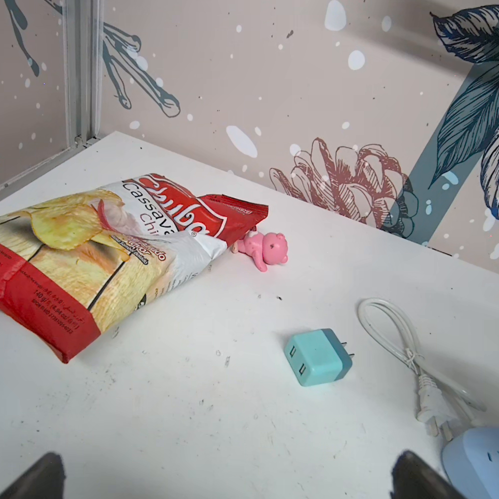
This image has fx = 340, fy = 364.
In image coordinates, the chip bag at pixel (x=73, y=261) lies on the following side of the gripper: left.
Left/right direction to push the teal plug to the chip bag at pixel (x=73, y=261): left.
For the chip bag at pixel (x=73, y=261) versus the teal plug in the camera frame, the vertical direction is up.
